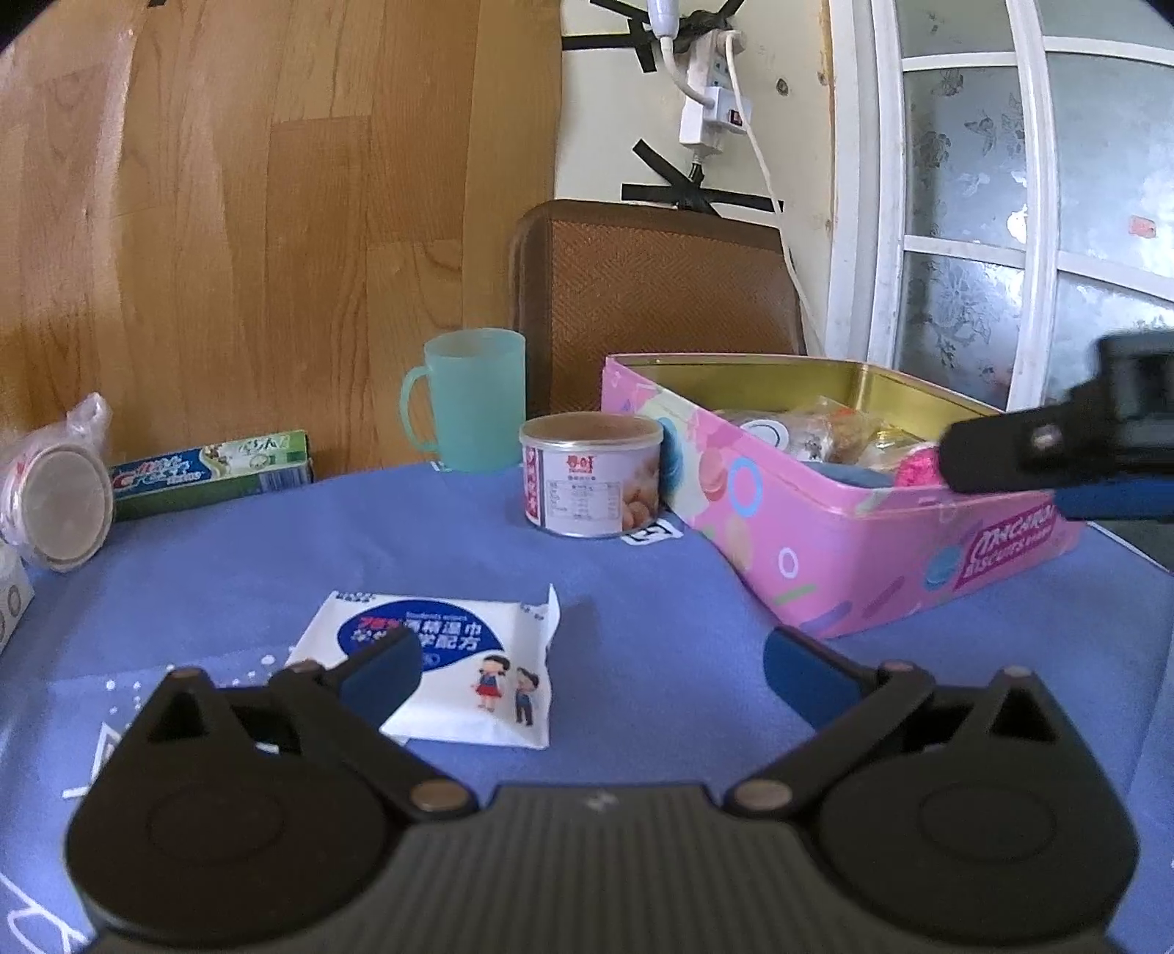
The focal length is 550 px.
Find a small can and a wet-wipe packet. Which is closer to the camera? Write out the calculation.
Small can: pixel (588, 465), depth ≈ 28.6 cm
Wet-wipe packet: pixel (483, 690), depth ≈ 17.0 cm
Depths: 17.0 < 28.6
Closer: wet-wipe packet
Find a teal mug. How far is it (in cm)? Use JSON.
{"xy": [475, 369], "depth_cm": 37.6}
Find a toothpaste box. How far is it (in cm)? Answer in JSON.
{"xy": [271, 461], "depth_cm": 35.9}
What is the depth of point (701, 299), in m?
0.53
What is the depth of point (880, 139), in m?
0.55
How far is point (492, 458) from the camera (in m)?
0.41
